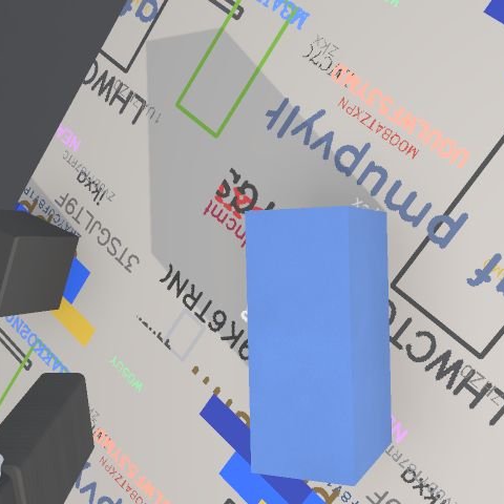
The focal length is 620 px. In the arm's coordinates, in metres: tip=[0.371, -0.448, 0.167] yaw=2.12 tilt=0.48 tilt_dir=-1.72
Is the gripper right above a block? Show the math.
Block: at (318, 341)
Spot straight below the gripper: (424, 336)
Offset right in the image: about -0.027 m
Offset up in the image: about 0.004 m
Image right, in the arm's axes = (cos(yaw), sin(yaw)) = (cos(2.12), sin(2.12)) = (-0.522, 0.853)
Image up, in the arm's axes = (-sin(yaw), cos(yaw)) = (-0.853, -0.522)
Move = offset right * image right + offset up * image up = -0.027 * (-0.522, 0.853) + 0.004 * (-0.853, -0.522) = (0.011, -0.025) m
Target = tip + move = (0.371, -0.448) + (0.011, -0.025) = (0.382, -0.473) m
Distance to move = sqrt(0.011^2 + (-0.025)^2) = 0.027 m
Lined up (within 0.02 m)? 0.027 >= 0.02, so no
